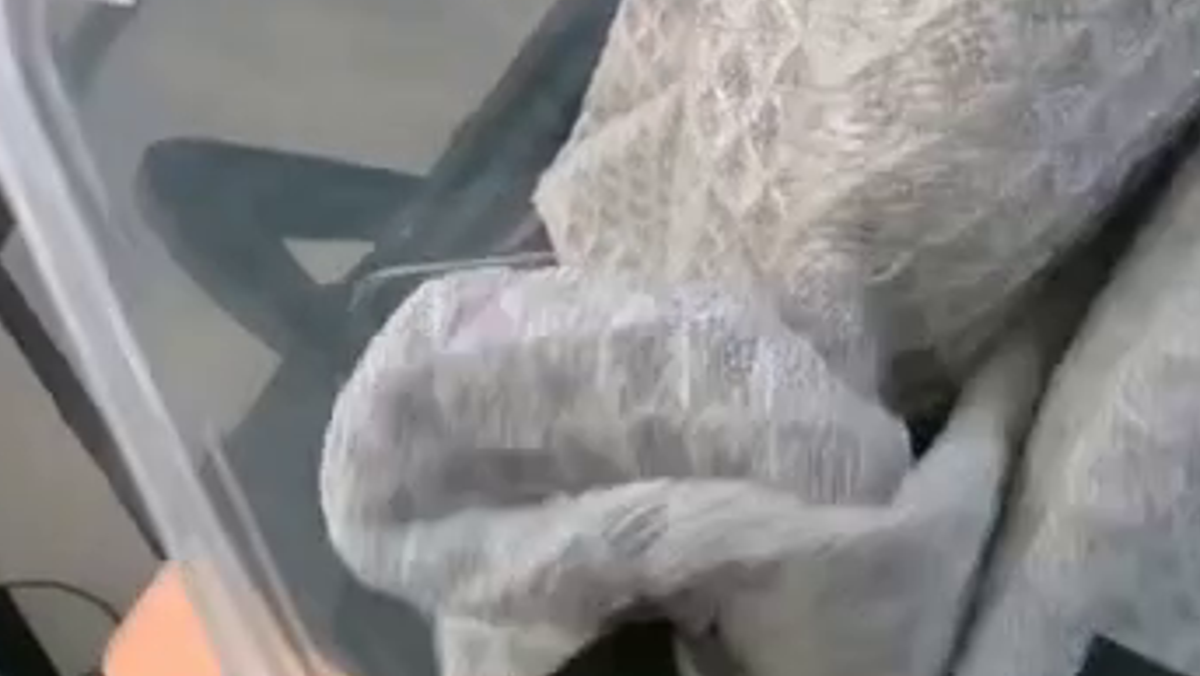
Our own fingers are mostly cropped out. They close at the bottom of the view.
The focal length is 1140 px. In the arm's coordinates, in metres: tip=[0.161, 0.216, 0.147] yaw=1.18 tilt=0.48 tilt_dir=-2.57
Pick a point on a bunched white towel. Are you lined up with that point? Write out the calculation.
Bunched white towel: at (1005, 499)
Going straight down, the gripper lands at: (838, 670)
Error right in the picture ≈ 0.017 m
Error up in the picture ≈ 0.018 m
Picture right, in the arm's axes = (cos(yaw), sin(yaw)) = (cos(1.18), sin(1.18)) = (0.381, 0.925)
Picture up, in the arm's axes = (-sin(yaw), cos(yaw)) = (-0.925, 0.381)
Move = error right × picture right + error up × picture up = 0.017 × (0.381, 0.925) + 0.018 × (-0.925, 0.381) = (-0.010, 0.023) m
New position = tip + move = (0.161, 0.216) + (-0.010, 0.023) = (0.151, 0.239) m
Length of the move = √((-0.010)² + 0.023²) = 0.025 m
Lined up (within 0.02 m)? 0.025 ≥ 0.02, so no
